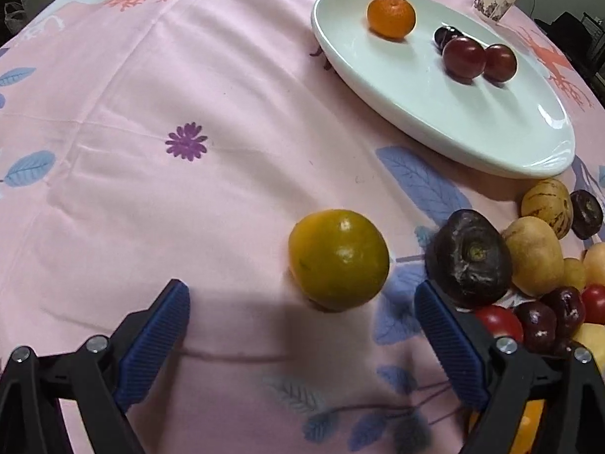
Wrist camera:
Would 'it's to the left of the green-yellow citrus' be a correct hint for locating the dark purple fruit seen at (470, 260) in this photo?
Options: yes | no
no
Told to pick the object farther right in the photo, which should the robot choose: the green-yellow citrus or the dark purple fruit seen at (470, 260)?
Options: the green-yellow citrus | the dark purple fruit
the dark purple fruit
